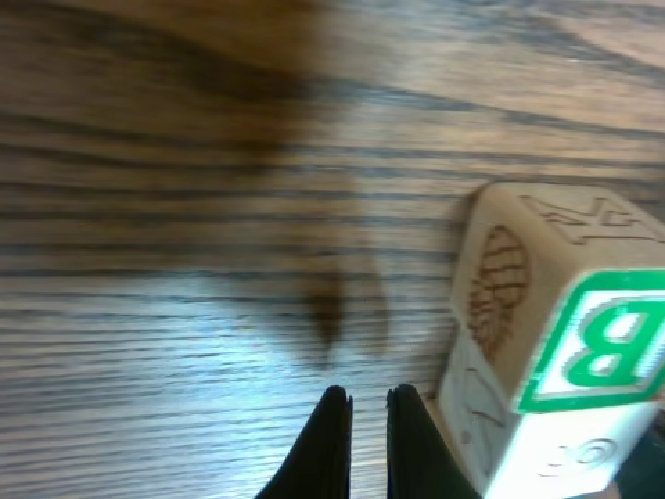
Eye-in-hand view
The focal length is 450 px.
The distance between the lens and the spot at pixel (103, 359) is 9.1 cm.
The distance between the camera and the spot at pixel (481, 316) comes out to 8.1 cm.
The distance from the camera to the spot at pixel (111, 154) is 7.1 cm.
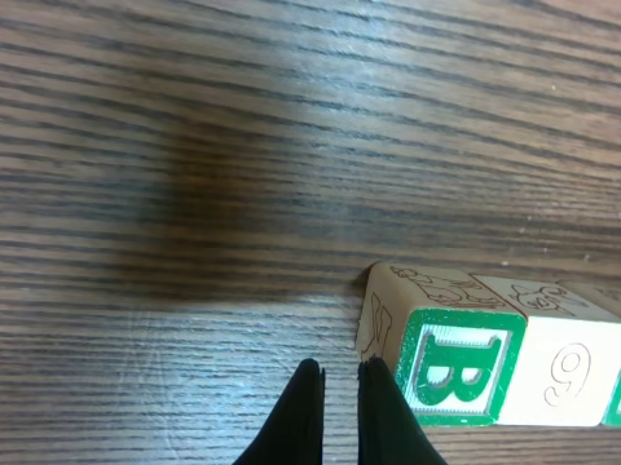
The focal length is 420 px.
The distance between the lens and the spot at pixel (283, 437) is 6.2 cm.
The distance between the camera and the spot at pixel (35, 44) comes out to 9.3 cm.
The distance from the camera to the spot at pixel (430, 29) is 10.3 cm.
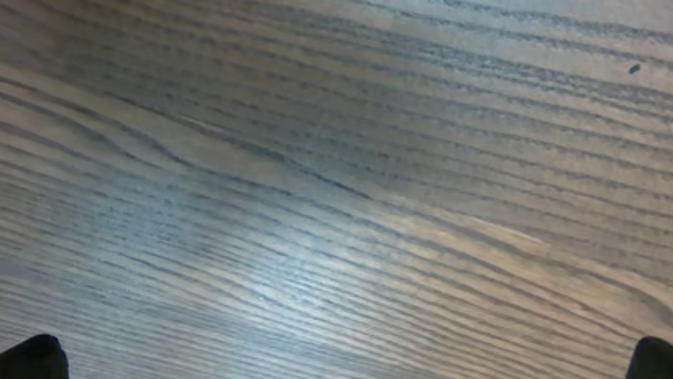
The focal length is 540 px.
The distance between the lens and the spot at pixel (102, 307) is 19.8 cm.
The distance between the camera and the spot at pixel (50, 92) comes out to 15.9 cm.
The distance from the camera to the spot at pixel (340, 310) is 20.3 cm.
